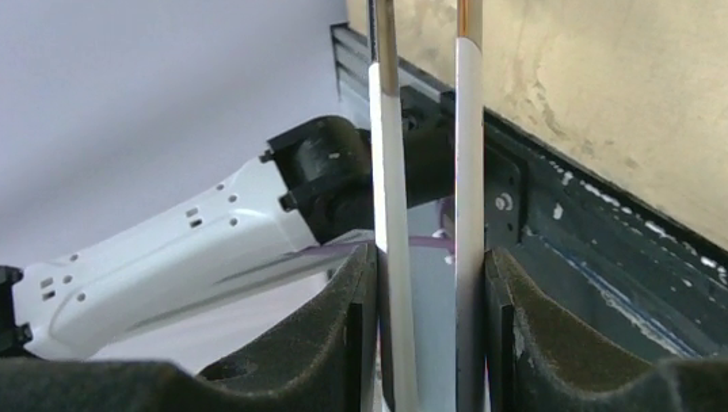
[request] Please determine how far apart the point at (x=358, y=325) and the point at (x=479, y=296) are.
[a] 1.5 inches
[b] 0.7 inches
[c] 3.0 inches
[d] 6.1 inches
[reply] a
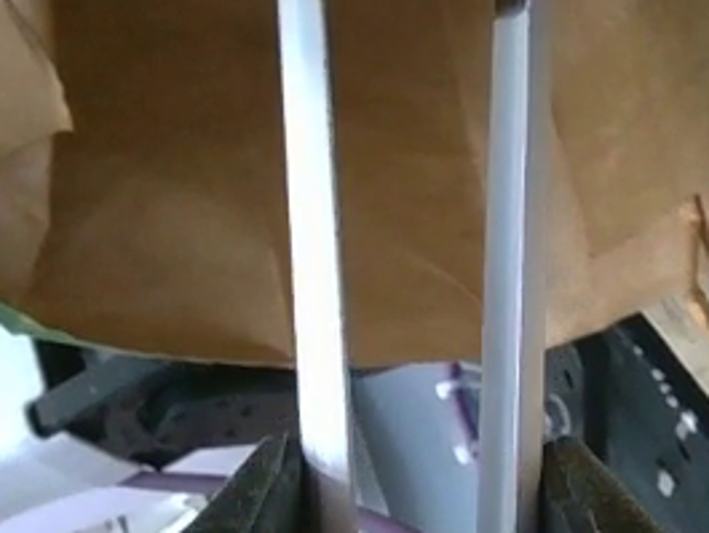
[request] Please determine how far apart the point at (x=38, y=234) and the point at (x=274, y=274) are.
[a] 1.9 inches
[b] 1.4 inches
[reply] a
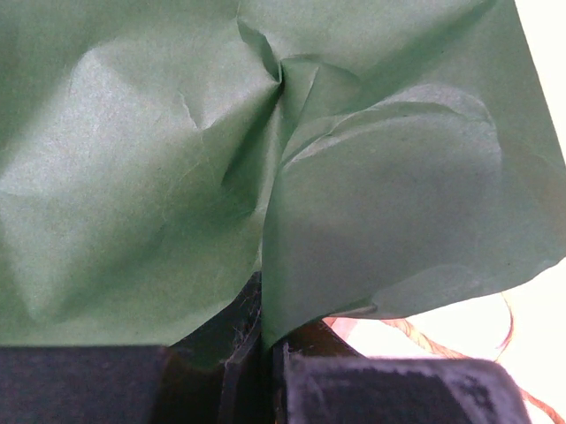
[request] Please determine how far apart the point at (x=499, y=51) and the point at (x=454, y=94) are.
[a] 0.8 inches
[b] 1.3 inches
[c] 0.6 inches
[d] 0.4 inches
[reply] b
